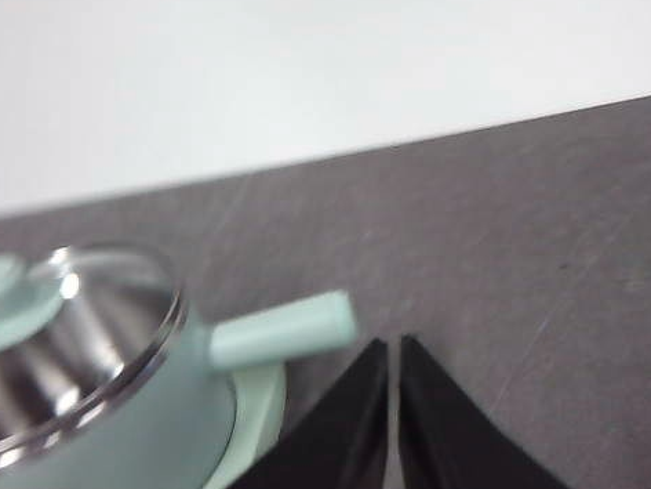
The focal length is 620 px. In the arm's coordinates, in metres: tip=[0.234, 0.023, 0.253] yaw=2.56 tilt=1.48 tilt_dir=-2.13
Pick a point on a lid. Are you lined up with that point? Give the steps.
Lid: pixel (50, 341)
Spot straight below the gripper: below the image
Error right in the image ≈ -0.191 m
Error up in the image ≈ 0.151 m
Image right, in the arm's axes = (cos(yaw), sin(yaw)) = (cos(2.56), sin(2.56)) = (-0.836, 0.549)
Image up, in the arm's axes = (-sin(yaw), cos(yaw)) = (-0.549, -0.836)
Move = error right × image right + error up × image up = -0.191 × (-0.836, 0.549) + 0.151 × (-0.549, -0.836) = (0.077, -0.231) m
Goal = tip + move = (0.234, 0.023) + (0.077, -0.231) = (0.311, -0.208) m
Length of the move = √(0.077² + (-0.231)²) = 0.243 m
Lined up (within 0.02 m)? 0.243 ≥ 0.02, so no
